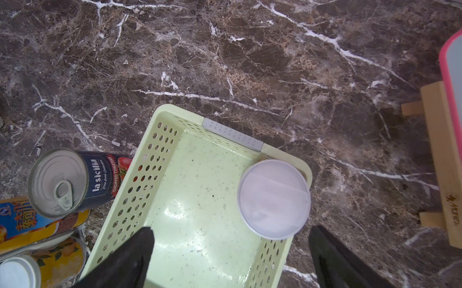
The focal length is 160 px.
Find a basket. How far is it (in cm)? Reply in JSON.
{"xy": [177, 193], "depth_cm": 27.6}
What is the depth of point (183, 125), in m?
0.252
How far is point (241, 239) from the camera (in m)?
0.258
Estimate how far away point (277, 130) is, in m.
0.277
